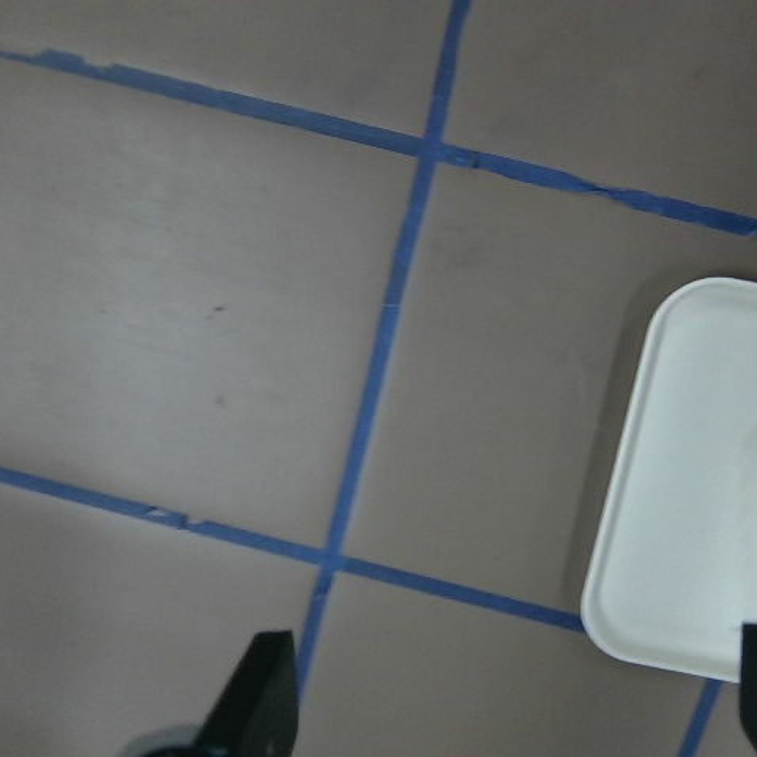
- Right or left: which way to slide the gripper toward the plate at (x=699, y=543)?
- Right.
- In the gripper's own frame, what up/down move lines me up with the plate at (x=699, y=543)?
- Down by 2.5 in.
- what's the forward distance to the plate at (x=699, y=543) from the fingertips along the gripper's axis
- Approximately 9.8 in.
